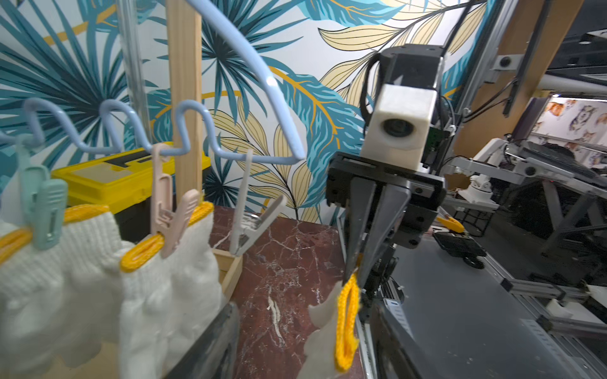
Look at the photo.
Input: Depth to the beige clip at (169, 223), please. Give it in centimetres.
Output: 15.2
Input: If I wanted my jaws lined up with the beige clip, how far would I slide sideways? Give it in centimetres. Count left as positive.
Output: 9.6
